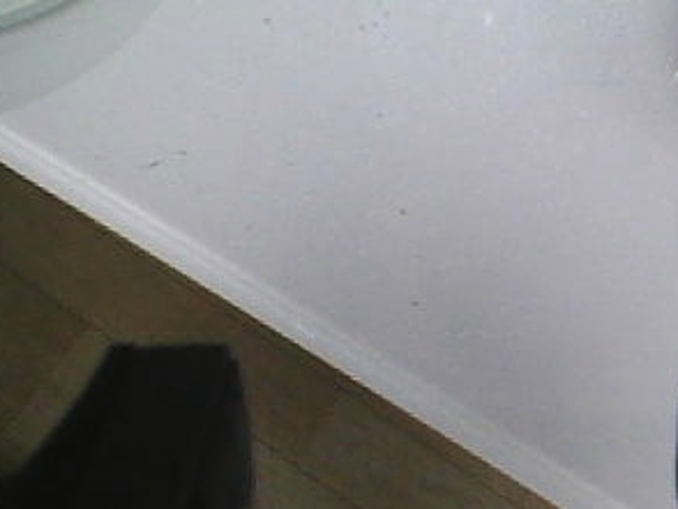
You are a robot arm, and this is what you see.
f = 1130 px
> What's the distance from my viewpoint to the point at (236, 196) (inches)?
approx. 14in
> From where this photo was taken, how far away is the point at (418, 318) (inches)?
approx. 14in
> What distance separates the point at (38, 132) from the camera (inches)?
approx. 15in
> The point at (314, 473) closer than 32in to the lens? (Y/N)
N
